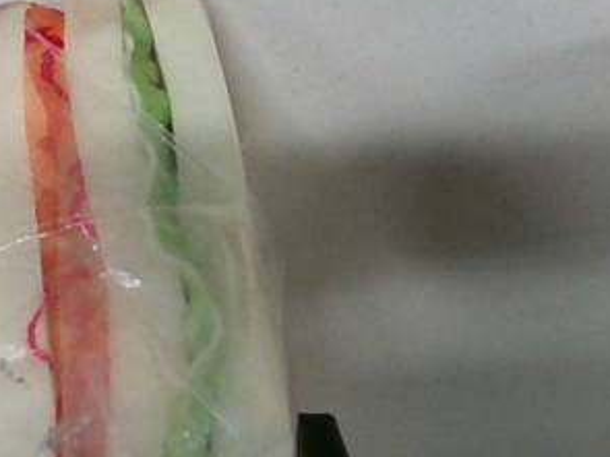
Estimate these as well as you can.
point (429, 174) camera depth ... 18 cm
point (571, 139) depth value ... 18 cm
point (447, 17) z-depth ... 17 cm
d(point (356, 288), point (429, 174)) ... 3 cm
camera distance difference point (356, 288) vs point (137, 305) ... 6 cm
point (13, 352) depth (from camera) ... 12 cm
